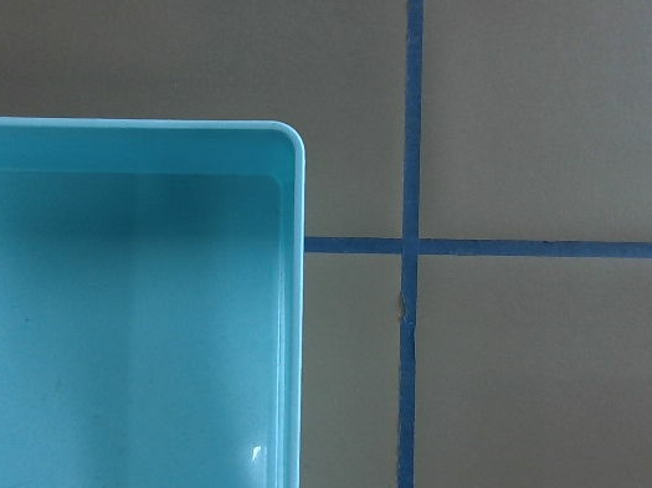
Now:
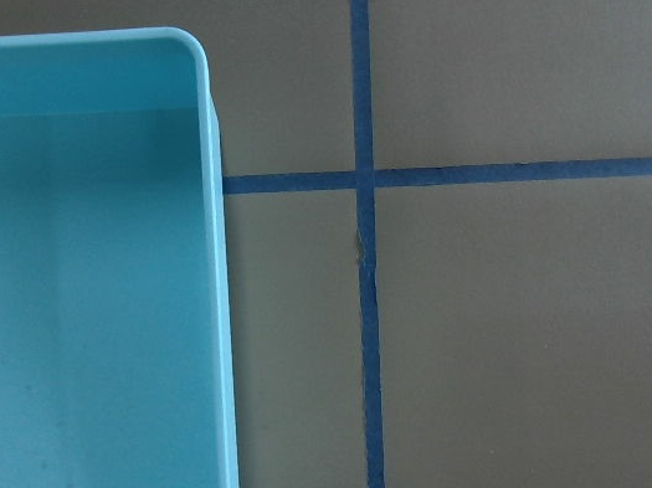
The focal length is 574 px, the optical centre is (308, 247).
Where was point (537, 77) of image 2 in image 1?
[564, 167]
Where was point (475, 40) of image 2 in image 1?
[512, 132]
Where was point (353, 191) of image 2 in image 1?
[399, 256]
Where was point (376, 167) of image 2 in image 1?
[421, 236]
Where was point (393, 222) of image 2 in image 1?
[433, 286]
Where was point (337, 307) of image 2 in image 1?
[379, 359]
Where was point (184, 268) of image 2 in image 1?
[245, 316]
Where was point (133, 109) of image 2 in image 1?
[211, 173]
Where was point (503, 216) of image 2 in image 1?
[531, 287]
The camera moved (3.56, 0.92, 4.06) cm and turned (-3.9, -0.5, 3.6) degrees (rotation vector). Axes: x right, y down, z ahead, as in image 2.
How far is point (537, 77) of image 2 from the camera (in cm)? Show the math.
In image 1: (564, 167)
Lens distortion: small
With the camera's turn undone = (564, 167) rotated by (3.9, 0.5, -3.6) degrees = (567, 110)
Shift in y = 110 - 77 = 33 px
Pixels from centre = 110 - 247 = -137 px
Depth = (focal length * move down - pixels from centre * move ahead) / shift = (574 * 0.92 - (-137) * 4.06) / 33 = (528.08 - (-556.22)) / 33 = 1084.3 / 33 = 32.9 cm
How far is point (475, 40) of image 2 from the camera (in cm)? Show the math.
In image 1: (512, 132)
Lens distortion: small
With the camera's turn undone = (512, 132) rotated by (3.9, 0.5, -3.6) degrees = (512, 77)
Shift in x = 512 - 475 = 37 px
Pixels from centre = 512 - 308 = 204 px
Depth = (focal length * move right - pixels from centre * move ahead) / shift = (574 * 3.56 - 204 * 4.06) / 37 = (2043.44 - 828.24) / 37 = 1215.2 / 37 = 32.8 cm
